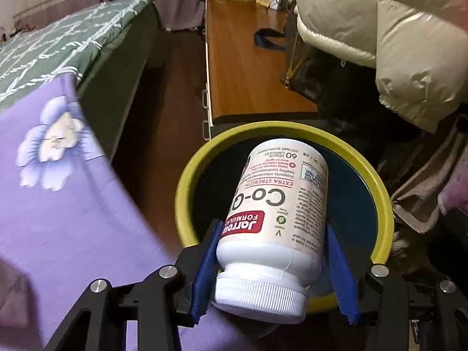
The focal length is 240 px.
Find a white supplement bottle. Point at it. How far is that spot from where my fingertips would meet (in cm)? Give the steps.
Where the fingertips would meet: pixel (268, 230), depth ≈ 13.1 cm
White supplement bottle: pixel (276, 218), depth ≈ 9.1 cm
Forward = object depth - fingertip depth = 9.1 - 13.1 = -4.0 cm
Right of the fingertips ≈ 0.3 cm
Down from the fingertips ≈ -1.5 cm
Total distance = sqrt(forward^2 + right^2 + down^2) = sqrt((-4.0)^2 + 0.3^2 + (-1.5)^2) = 4.3 cm
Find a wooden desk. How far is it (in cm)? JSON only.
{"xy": [241, 65], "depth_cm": 67.2}
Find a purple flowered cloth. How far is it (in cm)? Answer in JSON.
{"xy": [76, 207], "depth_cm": 14.9}
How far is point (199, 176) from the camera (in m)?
0.260
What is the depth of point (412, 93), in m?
0.210
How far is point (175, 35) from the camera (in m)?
2.243
